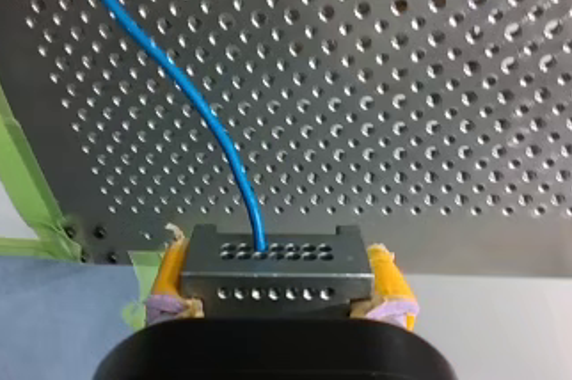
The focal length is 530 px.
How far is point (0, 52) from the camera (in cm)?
36.5
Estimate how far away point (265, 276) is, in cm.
11.1
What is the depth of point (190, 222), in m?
0.434
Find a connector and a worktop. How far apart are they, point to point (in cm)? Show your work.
Connector: pixel (270, 261), depth ~ 11.5 cm
Worktop: pixel (468, 87), depth ~ 31.9 cm
Gap across the image ~ 13.8 cm
Depth gap = 31.9 - 11.5 = 20.4 cm
Straight-line distance = sqrt(gap across the image**2 + depth gap**2) = sqrt(13.8**2 + 20.4**2) = 24.6 cm
